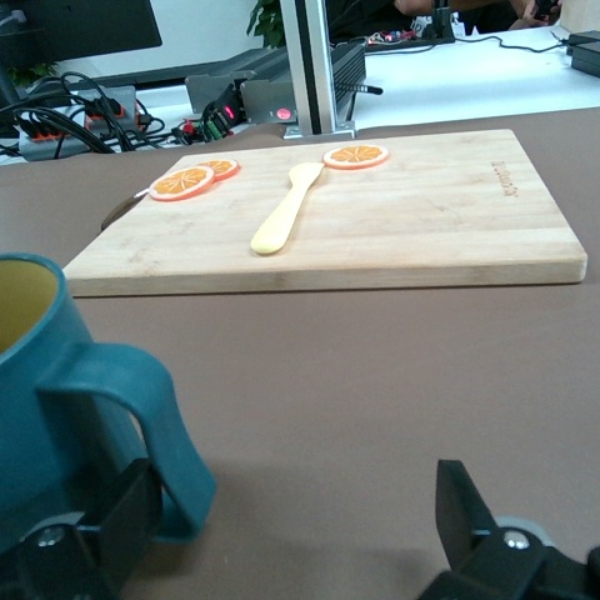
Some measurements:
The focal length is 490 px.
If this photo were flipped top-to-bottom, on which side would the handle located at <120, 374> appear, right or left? left
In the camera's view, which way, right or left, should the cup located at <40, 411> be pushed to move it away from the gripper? left
